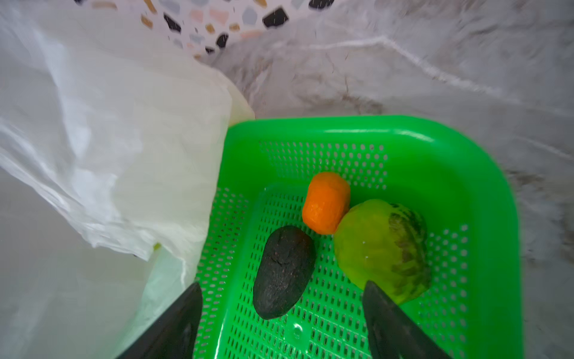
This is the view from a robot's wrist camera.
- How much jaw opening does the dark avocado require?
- 5.3 cm
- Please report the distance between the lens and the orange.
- 19.7 cm
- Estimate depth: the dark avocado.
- 19.5 cm
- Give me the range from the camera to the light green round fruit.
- 14.4 cm
